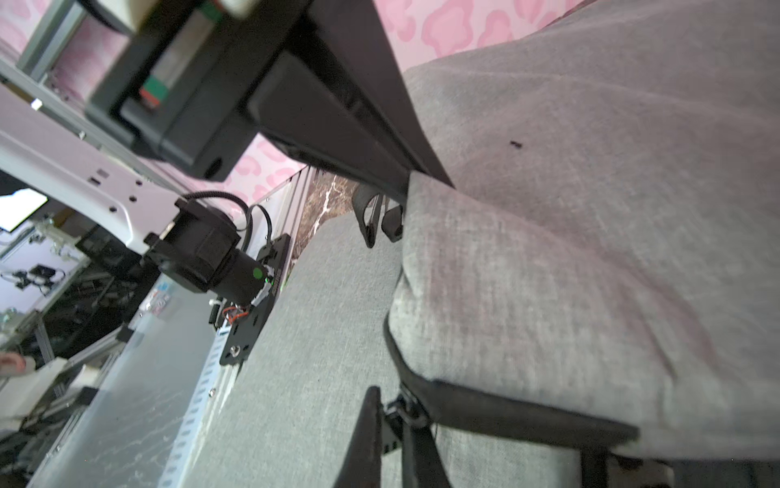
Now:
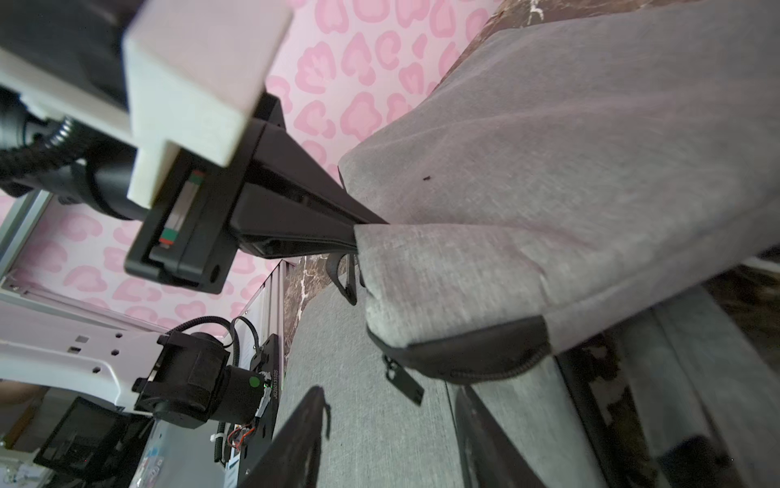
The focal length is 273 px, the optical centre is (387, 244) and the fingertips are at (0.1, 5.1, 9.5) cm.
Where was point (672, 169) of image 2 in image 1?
out of view
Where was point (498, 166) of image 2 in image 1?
[619, 174]
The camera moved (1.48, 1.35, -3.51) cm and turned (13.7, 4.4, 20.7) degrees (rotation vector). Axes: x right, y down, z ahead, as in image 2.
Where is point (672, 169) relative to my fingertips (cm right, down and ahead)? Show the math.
Same point in image 1: out of view, so can't triangulate
Depth ~ 10.7 cm
Right of the camera = (x - centre x) * depth / focal length = (672 - 387) * 10.7 / 273 = 11.2 cm
Down from the camera = (y - centre y) * depth / focal length = (169 - 244) * 10.7 / 273 = -2.9 cm
From the fingertips = (right, down, depth) - fingertips = (11.2, -2.9, 10.7) - (0.1, 5.1, 9.5) = (11.1, -8.0, 1.2) cm
If I closed now, would that point be between the fingertips? no
